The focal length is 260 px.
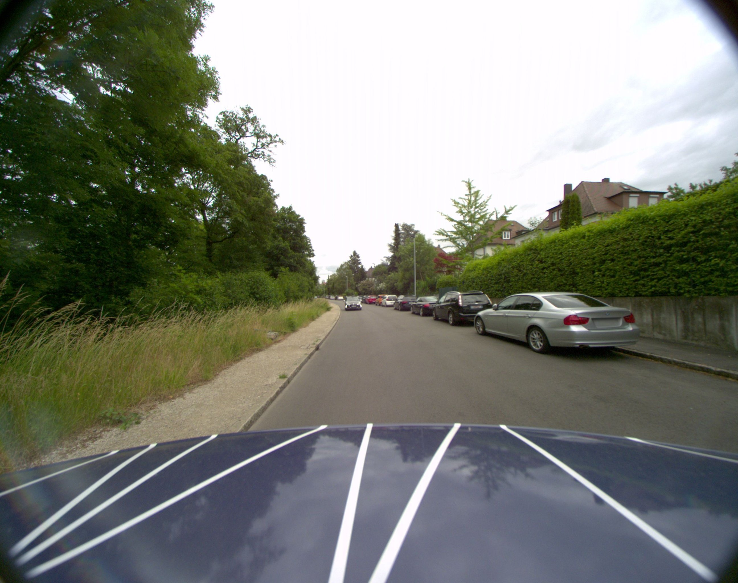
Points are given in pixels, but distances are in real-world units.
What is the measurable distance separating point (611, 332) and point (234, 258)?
58.1 ft

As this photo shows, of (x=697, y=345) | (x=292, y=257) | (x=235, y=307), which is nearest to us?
(x=697, y=345)

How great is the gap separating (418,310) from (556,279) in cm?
882

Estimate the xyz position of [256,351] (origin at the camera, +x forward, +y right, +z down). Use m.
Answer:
(6.94, -3.04, 1.53)

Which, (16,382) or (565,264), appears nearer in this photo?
(16,382)

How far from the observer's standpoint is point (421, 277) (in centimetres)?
3592

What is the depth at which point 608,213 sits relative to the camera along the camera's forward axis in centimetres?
2344

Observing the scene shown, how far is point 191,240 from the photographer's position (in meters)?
9.60

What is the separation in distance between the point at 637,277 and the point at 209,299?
1239 cm

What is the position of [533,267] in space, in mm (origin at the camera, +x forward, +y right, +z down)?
(11323, 7139, -1180)

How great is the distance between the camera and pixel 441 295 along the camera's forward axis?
22.5 m

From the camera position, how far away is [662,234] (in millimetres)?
6419

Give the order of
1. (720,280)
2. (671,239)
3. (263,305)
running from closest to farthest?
(720,280), (671,239), (263,305)

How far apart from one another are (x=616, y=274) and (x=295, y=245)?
2440 centimetres

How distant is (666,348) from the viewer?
613 centimetres

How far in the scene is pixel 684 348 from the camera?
19.5ft

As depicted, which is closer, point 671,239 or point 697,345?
point 697,345

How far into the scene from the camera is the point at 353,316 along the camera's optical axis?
20573 millimetres

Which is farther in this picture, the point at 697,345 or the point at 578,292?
the point at 578,292

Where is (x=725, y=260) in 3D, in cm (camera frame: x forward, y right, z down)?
(529, 725, -70)

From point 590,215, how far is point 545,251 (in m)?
19.8

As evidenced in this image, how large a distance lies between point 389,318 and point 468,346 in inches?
383

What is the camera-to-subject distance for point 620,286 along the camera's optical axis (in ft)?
24.2
